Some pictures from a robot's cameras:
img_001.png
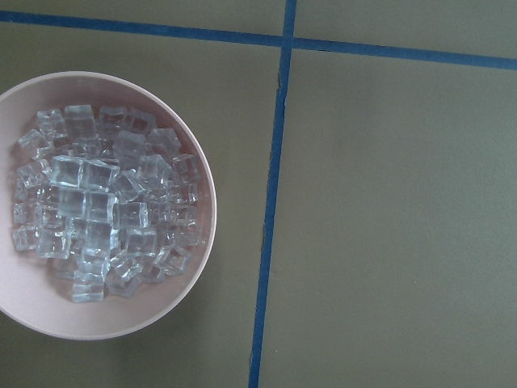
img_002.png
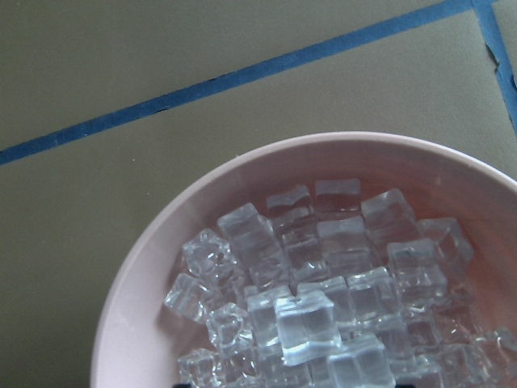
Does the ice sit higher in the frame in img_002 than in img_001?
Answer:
no
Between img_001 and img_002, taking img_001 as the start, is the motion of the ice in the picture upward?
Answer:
no
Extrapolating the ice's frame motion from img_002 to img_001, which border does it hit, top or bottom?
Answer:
top
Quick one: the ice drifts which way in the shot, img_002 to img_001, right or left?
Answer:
left
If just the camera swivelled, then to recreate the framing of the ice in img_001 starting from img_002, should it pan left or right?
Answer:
right
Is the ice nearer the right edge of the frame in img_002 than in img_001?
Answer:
yes
